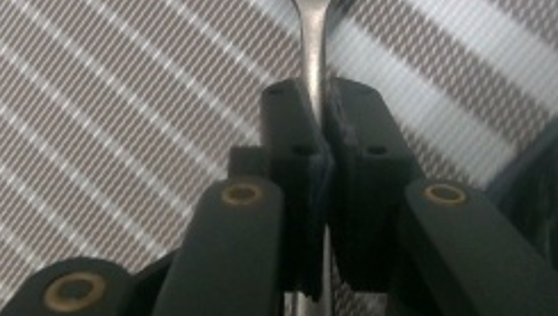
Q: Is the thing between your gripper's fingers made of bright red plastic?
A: No, it looks like shiny silver metal.
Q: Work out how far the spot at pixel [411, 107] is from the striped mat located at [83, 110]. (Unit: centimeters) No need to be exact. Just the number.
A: 8
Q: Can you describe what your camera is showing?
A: My black gripper fingers are around a slim, shiny metal utensil handle, above a woven surface with brown and white stripes.
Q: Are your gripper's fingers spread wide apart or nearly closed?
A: They are nearly closed, with the metal piece between them.
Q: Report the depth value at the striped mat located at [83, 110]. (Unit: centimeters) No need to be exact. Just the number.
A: 13
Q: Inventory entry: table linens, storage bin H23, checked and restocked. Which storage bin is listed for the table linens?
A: Bin H23
